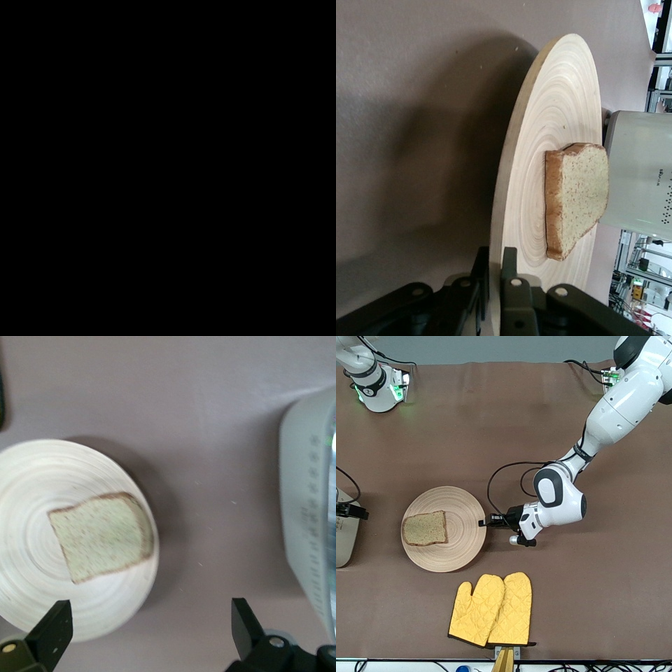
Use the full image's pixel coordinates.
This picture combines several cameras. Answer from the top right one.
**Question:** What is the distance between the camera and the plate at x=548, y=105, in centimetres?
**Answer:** 22.8 centimetres

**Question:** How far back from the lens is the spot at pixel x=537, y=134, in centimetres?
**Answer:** 22.0 centimetres

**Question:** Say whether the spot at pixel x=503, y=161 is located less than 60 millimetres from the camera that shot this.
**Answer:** no

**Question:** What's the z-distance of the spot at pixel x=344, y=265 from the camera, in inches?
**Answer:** 5.2 inches

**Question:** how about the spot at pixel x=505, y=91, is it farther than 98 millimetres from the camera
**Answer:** yes

